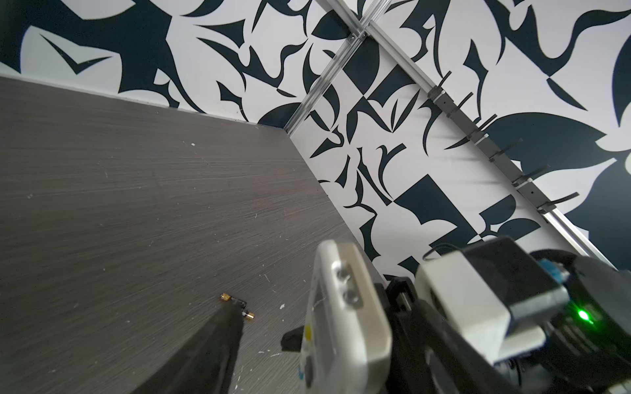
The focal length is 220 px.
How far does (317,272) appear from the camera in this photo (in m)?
0.096

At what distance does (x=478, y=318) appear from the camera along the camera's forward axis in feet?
0.275

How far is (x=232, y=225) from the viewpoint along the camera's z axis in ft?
1.470

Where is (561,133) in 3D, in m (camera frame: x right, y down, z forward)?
(0.551, -0.118, 0.510)

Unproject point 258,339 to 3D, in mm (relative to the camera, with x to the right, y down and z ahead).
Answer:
(-104, 227, 353)

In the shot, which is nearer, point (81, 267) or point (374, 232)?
point (81, 267)

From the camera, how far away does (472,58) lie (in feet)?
1.929

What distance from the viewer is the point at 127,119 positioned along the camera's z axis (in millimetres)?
430

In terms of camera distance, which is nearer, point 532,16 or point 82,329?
point 82,329

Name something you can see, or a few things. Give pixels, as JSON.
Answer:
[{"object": "white casing", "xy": [341, 324]}, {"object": "batteries", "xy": [242, 303]}]

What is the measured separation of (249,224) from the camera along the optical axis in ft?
1.569

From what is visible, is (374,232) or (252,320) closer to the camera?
(252,320)

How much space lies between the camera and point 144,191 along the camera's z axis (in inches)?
14.61

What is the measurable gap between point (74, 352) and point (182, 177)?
0.274m

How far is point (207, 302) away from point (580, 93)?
33.27 inches

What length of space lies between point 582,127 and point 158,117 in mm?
942

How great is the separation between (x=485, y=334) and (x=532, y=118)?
66.7 cm

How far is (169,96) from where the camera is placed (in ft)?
1.757
